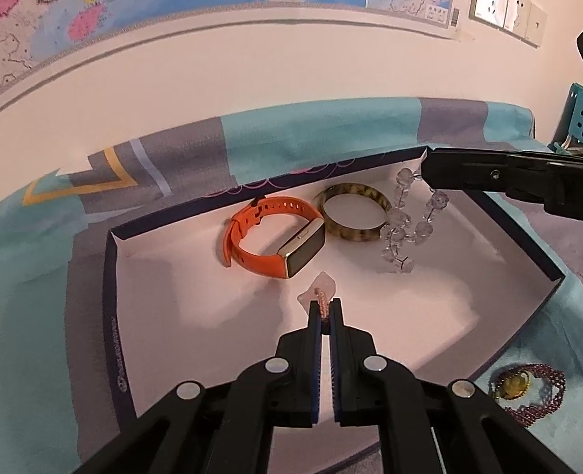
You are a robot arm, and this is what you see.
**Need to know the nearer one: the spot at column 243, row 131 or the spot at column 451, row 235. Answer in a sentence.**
From the camera's viewpoint, the closer of the spot at column 243, row 131 and the spot at column 451, row 235 is the spot at column 451, row 235.

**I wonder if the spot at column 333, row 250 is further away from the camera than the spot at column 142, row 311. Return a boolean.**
True

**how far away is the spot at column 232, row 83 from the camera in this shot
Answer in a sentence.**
The distance from the camera to the spot at column 232, row 83 comes out to 247 millimetres.

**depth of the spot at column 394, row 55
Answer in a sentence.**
The spot at column 394, row 55 appears at a camera distance of 276 millimetres.

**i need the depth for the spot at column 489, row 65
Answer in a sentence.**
Relative to the camera, the spot at column 489, row 65 sits at a depth of 318 millimetres.

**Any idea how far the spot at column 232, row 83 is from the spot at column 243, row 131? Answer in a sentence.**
The spot at column 232, row 83 and the spot at column 243, row 131 are 51 millimetres apart.

